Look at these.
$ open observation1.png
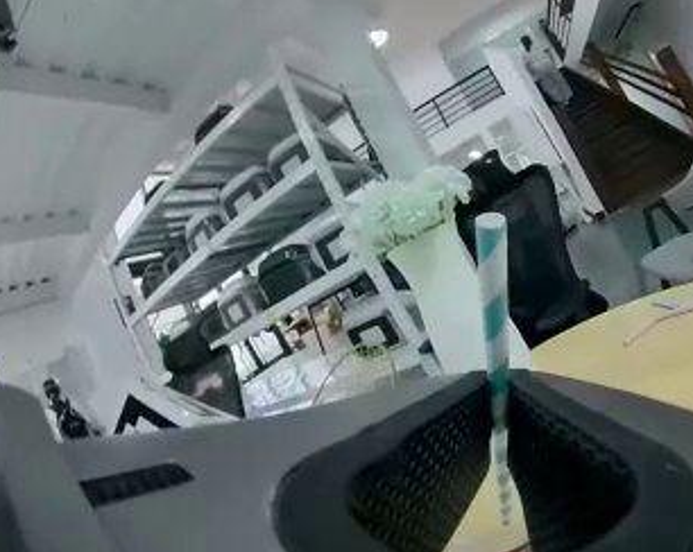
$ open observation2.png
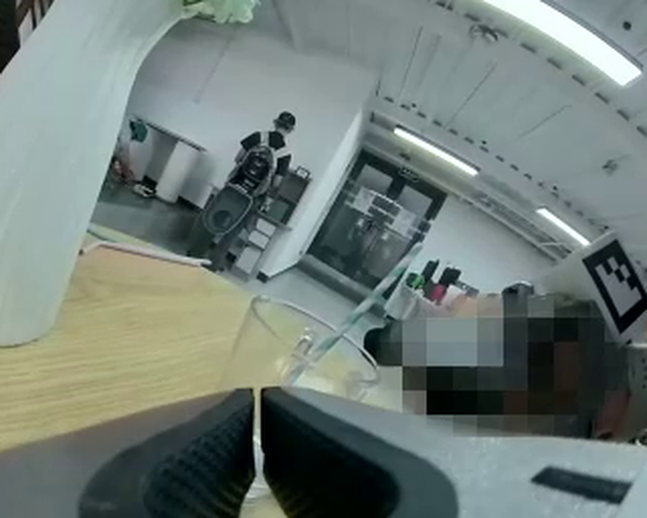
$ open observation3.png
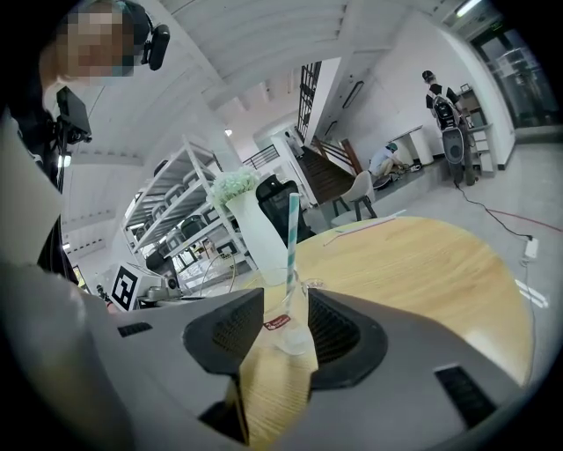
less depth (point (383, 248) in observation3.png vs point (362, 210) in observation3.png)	point (383, 248) in observation3.png
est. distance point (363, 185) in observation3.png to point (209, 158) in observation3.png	1.88 m
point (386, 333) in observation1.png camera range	1.55 m
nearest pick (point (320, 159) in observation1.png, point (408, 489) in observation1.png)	point (408, 489) in observation1.png
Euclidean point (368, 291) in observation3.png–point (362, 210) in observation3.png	1.23 m
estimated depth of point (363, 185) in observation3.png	1.12 m
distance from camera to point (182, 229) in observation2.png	3.00 m
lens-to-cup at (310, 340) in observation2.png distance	0.21 m
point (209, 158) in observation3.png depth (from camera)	1.56 m
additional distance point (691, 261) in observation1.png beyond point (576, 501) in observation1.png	0.67 m
